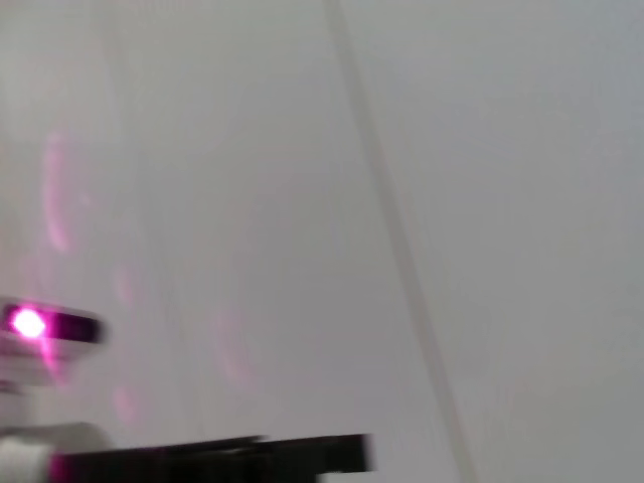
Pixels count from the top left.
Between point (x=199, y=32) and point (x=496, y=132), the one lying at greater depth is point (x=199, y=32).
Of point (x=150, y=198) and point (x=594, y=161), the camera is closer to point (x=594, y=161).
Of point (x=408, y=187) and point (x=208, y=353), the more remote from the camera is point (x=208, y=353).
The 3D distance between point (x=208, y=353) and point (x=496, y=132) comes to 12 inches.
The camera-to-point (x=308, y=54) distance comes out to 20 inches.
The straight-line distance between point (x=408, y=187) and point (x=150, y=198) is 10 inches.
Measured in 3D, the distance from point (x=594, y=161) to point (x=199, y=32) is 14 inches.
